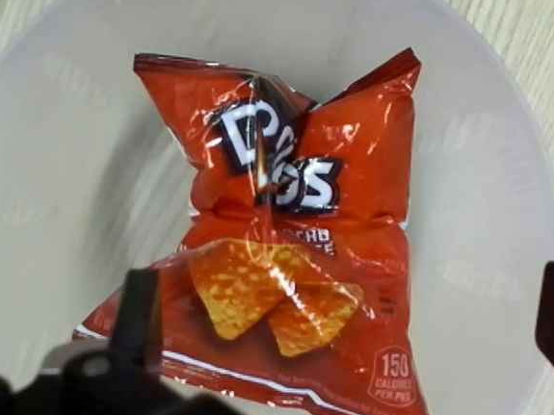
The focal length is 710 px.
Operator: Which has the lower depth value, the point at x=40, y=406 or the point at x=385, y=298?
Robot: point at x=40, y=406
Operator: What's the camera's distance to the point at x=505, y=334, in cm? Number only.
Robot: 28.6
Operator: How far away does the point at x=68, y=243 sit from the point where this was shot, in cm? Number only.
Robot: 29.5
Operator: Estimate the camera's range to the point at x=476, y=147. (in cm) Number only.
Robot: 28.4
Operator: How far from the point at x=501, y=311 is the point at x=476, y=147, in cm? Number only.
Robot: 6.7
